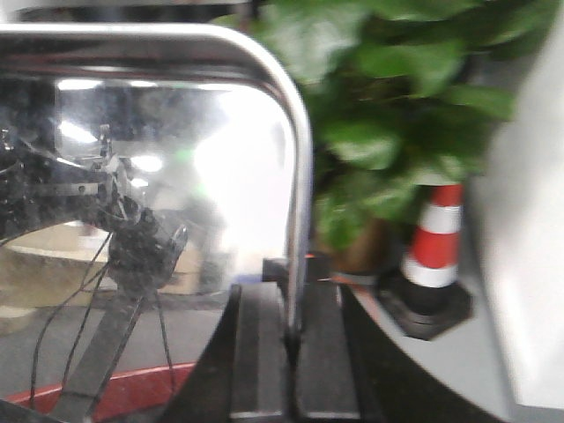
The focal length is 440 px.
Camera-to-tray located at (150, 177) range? Roughly 18.0 centimeters.
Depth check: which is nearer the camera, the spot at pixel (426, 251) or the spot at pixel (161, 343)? That's the spot at pixel (161, 343).
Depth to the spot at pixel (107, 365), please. Looks like 19.0 centimeters.
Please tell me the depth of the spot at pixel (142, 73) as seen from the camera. 17.7 centimeters.
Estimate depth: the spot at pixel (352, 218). 111.4 centimeters or so.
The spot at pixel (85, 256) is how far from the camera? The depth is 19.1 centimeters.
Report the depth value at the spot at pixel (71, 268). That's 19.4 centimeters.
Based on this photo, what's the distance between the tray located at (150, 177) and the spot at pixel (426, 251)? It's about 101.4 centimeters.
